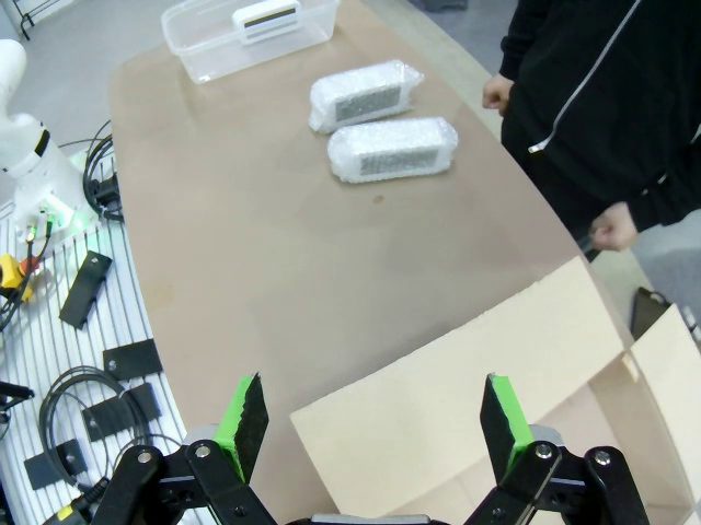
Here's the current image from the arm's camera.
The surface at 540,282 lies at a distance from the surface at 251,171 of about 0.429 m.
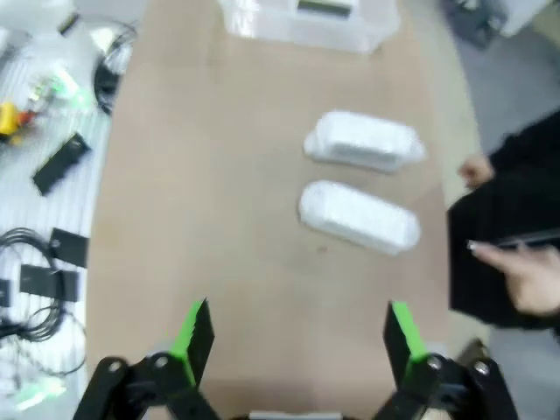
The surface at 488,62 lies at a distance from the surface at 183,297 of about 2.669 m.
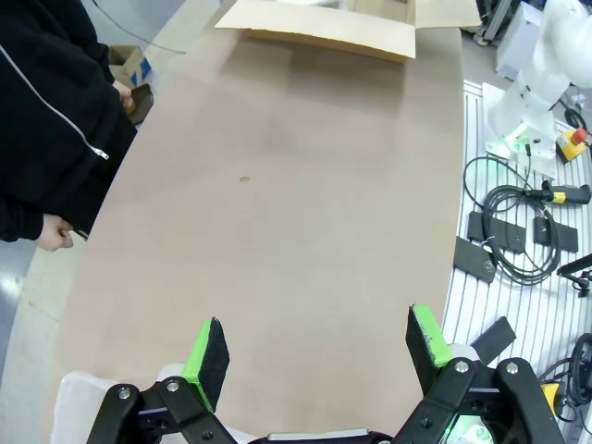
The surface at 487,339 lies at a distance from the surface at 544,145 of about 0.506 m.
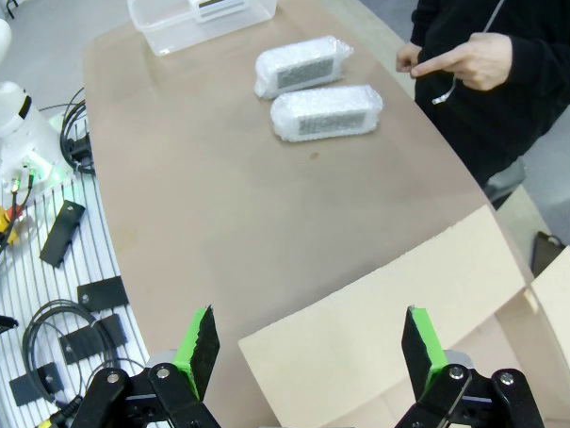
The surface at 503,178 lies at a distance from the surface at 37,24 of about 3.796 m.
